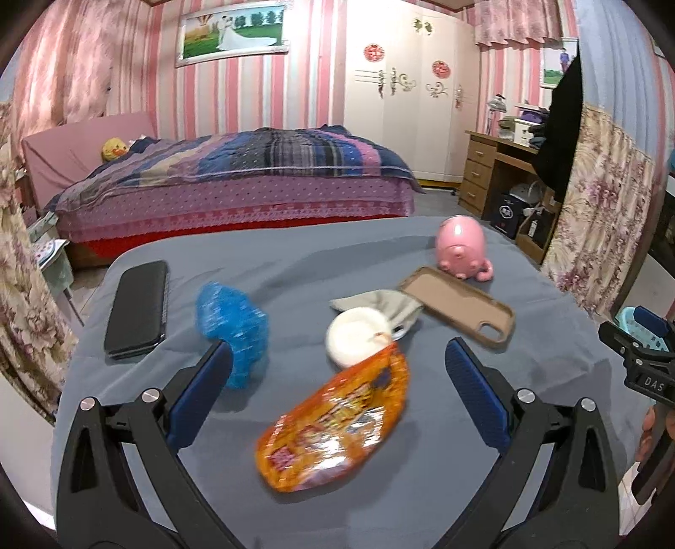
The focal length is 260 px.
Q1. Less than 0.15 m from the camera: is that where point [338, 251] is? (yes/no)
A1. No.

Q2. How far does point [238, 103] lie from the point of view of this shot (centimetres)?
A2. 235.6 cm.

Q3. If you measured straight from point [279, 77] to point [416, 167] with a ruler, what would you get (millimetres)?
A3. 1847 mm.

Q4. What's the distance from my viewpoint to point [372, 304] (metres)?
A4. 0.272 m.

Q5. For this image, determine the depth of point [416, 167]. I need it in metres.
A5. 2.571 m.

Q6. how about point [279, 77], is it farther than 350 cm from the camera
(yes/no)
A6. No.

